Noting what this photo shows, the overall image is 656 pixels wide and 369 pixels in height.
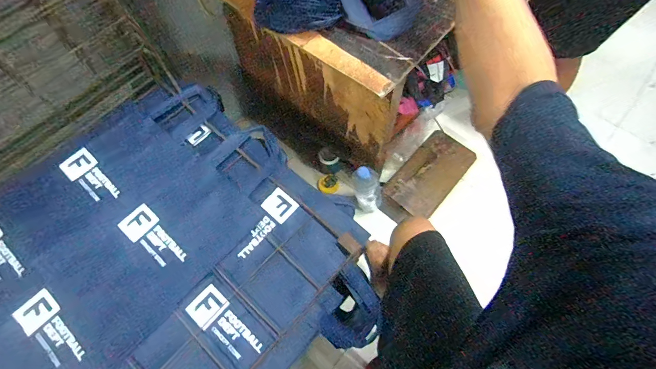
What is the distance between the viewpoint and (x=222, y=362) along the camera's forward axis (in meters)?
0.572

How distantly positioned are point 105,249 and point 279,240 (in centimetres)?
32.9

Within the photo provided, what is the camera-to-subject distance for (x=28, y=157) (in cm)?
69.7

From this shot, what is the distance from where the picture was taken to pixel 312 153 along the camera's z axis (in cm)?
124.9

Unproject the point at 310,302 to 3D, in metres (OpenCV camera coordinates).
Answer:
(-0.031, 0.210, 0.595)

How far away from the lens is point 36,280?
24.26 inches

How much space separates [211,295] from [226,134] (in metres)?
0.347

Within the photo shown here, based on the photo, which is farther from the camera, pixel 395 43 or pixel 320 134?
pixel 320 134

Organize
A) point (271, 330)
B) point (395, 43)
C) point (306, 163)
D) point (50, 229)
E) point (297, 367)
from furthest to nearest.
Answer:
point (306, 163) > point (297, 367) > point (50, 229) > point (271, 330) > point (395, 43)

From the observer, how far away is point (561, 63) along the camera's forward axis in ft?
3.606

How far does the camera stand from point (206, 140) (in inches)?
29.59

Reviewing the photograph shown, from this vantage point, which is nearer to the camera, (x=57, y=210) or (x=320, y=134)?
(x=57, y=210)

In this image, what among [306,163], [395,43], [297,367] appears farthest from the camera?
[306,163]

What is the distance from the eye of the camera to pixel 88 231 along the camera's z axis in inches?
25.77

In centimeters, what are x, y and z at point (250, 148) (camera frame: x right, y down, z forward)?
(-16.8, -7.8, 72.3)

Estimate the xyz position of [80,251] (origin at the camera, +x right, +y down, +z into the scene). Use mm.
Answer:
(-469, 126, 635)

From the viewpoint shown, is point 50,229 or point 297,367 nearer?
point 50,229

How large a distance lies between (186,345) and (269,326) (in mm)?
146

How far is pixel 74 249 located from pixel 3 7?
1.413ft

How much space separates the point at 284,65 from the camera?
103.0 centimetres

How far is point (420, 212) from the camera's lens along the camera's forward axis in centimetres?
114.9

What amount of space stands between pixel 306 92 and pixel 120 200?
60.8 centimetres

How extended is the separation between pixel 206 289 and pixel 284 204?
211 millimetres
